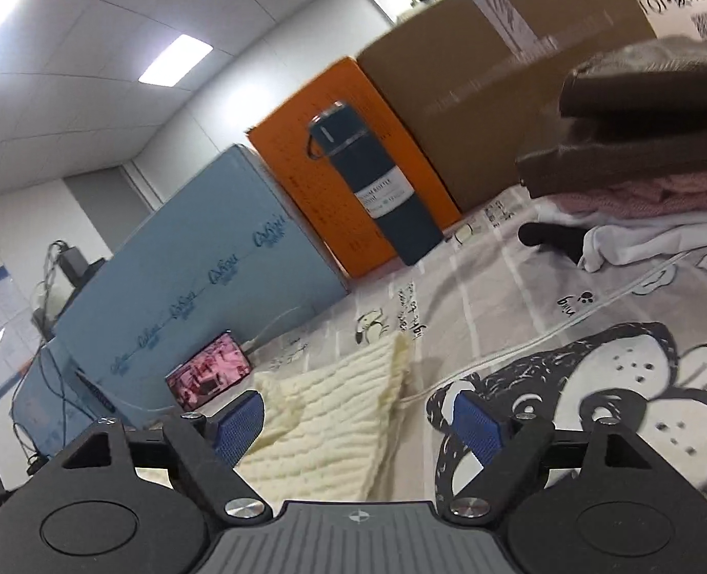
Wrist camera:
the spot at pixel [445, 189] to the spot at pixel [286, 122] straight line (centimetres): 25.0
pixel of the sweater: [328, 425]
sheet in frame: yes
